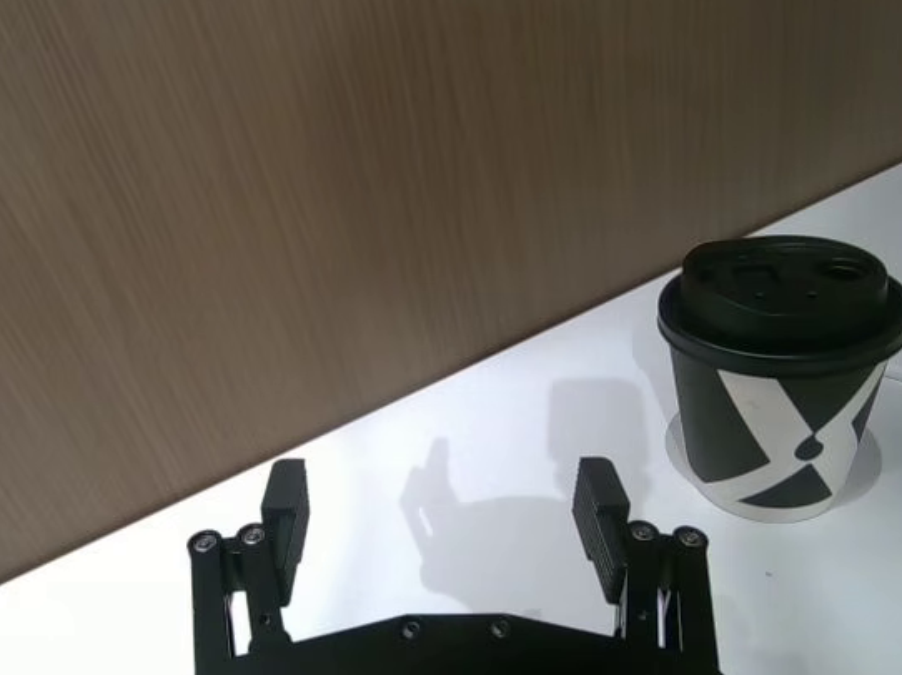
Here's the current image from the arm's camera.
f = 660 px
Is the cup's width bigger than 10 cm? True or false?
false
